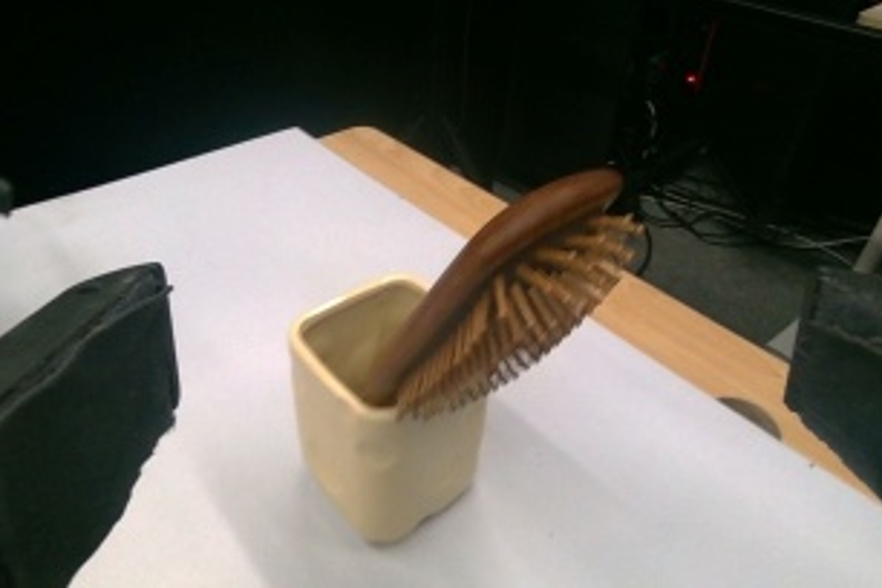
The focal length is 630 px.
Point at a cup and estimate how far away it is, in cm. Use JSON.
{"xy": [393, 465], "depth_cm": 28.5}
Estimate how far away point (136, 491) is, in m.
0.350
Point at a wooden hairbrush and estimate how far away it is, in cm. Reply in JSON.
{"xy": [531, 278], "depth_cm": 21.1}
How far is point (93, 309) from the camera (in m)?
0.074
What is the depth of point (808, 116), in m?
1.419
